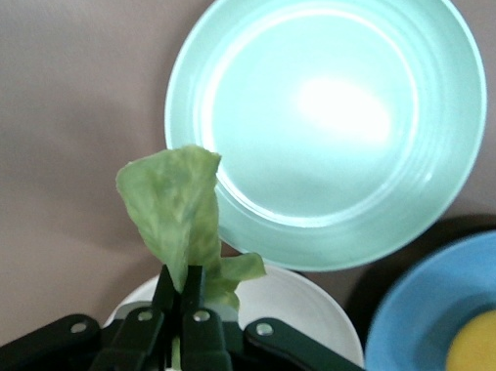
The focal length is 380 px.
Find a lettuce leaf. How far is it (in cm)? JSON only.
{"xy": [174, 211], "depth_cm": 14.0}
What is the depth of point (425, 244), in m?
0.279
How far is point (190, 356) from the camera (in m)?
0.091
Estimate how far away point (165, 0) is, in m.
0.242
